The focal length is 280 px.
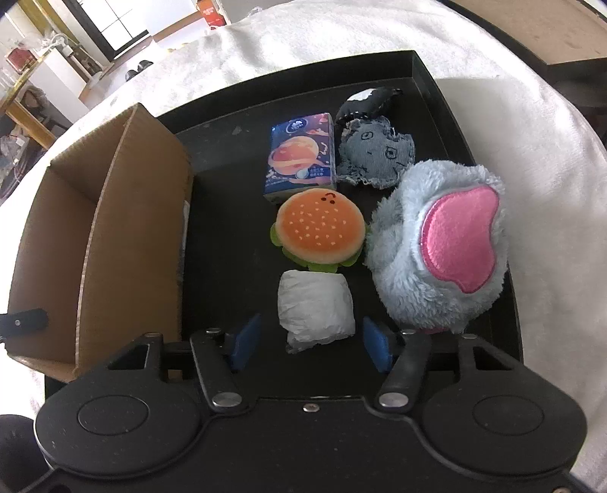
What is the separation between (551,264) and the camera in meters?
0.14

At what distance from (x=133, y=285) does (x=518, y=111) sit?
334mm

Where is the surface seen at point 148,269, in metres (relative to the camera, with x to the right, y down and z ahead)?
(-0.104, 0.012, 0.158)

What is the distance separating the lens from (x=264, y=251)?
0.20 meters

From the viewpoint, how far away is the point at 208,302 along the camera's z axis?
190mm

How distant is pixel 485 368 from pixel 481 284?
4.8cm

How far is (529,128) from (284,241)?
0.758 feet

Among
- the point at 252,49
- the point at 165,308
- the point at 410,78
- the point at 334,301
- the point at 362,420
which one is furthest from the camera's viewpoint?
the point at 252,49

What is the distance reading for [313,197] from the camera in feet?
0.56

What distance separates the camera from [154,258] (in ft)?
0.54

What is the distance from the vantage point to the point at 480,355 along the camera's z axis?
0.07 meters

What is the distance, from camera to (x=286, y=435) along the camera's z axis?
4.6 cm

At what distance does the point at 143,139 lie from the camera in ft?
0.53

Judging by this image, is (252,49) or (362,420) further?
(252,49)

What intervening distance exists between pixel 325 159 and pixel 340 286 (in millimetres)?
89

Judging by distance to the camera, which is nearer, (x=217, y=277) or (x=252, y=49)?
(x=217, y=277)

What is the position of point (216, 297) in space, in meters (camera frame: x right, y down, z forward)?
(-0.067, 0.034, 0.190)

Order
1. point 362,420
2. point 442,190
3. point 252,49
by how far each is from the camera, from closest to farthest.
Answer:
point 362,420 < point 442,190 < point 252,49

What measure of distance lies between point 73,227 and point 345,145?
0.925 ft

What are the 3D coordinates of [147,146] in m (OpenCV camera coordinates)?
(-0.117, -0.073, 0.167)

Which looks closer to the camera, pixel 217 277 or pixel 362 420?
pixel 362 420

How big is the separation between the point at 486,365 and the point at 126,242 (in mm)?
183

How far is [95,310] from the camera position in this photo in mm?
110
